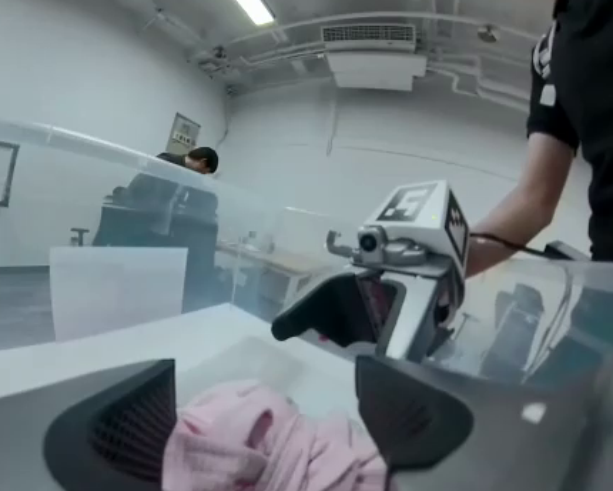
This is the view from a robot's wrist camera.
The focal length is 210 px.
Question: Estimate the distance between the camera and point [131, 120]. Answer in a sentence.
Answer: From the lens, point [131, 120] is about 1.70 metres away.

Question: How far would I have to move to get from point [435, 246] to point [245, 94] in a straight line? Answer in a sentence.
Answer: Point [435, 246] and point [245, 94] are 3.64 metres apart.

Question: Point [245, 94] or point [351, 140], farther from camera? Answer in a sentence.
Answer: Of point [245, 94] and point [351, 140], the one with the larger depth is point [245, 94].

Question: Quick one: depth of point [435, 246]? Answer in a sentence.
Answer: From the viewpoint of this photo, point [435, 246] is 0.17 metres away.

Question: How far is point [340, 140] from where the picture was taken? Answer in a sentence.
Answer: From the look of it, point [340, 140] is 2.41 metres from the camera.

